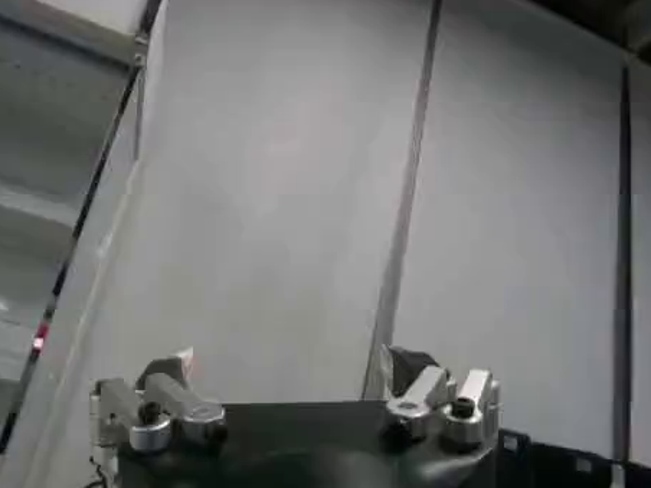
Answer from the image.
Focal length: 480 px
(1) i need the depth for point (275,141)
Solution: 187 cm
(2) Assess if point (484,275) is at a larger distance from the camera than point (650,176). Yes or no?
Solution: no
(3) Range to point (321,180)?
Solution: 191 cm
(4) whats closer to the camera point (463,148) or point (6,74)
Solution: point (6,74)
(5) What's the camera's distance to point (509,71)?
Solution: 241 cm
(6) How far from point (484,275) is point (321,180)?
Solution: 82 cm
